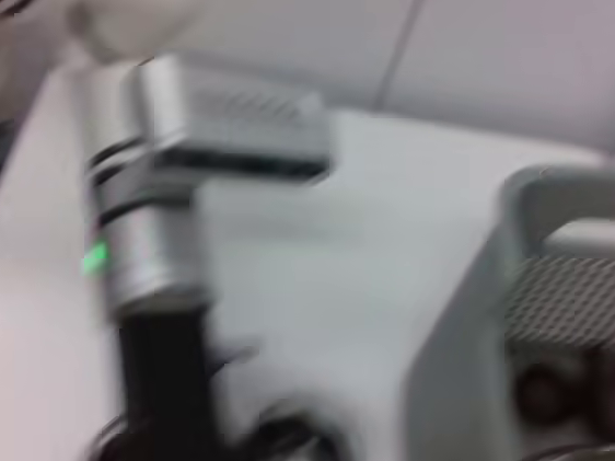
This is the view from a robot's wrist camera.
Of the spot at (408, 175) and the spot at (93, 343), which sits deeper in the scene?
The spot at (408, 175).
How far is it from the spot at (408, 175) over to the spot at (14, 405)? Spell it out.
Thirty-nine centimetres.
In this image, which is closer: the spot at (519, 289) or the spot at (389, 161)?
The spot at (519, 289).
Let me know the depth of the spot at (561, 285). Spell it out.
Forty-six centimetres.
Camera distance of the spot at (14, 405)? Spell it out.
Forty-three centimetres.
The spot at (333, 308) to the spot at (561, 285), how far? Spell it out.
Seventeen centimetres.
